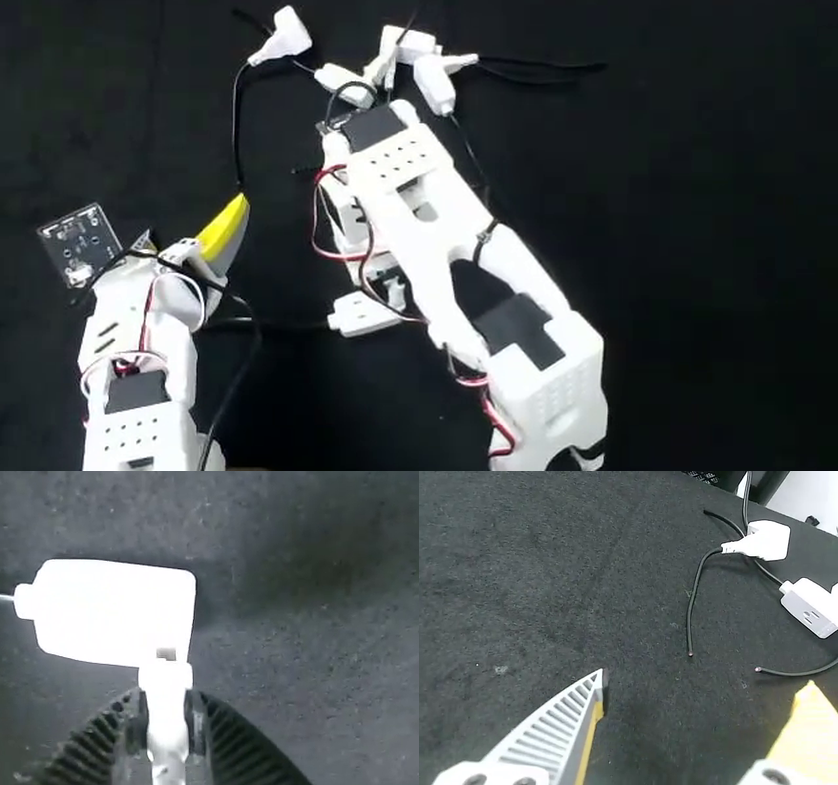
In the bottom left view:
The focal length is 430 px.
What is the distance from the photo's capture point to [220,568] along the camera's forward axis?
14.1 cm

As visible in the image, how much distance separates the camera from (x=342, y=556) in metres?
0.14

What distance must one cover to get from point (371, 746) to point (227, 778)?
0.13 m

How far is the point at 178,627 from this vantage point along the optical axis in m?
0.14

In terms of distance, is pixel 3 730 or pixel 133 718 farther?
pixel 3 730

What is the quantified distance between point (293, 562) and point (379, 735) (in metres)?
0.10

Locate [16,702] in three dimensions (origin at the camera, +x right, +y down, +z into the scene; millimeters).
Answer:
(-82, 32, 182)

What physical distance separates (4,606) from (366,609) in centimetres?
12.6

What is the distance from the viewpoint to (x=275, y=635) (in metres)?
0.16

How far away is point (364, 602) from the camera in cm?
15.0

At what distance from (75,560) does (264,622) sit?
0.07 meters

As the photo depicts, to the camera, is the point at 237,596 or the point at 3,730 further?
the point at 3,730

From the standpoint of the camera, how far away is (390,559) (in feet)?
0.46

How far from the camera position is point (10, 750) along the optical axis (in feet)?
0.67

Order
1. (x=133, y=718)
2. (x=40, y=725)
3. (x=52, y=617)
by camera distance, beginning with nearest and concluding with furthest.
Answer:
(x=133, y=718) → (x=52, y=617) → (x=40, y=725)

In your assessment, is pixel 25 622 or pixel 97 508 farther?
pixel 25 622

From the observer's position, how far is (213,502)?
127 millimetres

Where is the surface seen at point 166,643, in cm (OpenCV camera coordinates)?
(-1.4, 0.5, 13.8)

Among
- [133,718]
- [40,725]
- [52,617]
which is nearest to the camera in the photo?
[133,718]

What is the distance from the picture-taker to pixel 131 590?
13.3 cm

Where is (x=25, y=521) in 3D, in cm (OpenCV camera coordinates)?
(-5.5, -3.2, 13.0)

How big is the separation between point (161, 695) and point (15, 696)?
8.8 cm

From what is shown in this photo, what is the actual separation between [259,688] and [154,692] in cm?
6.5
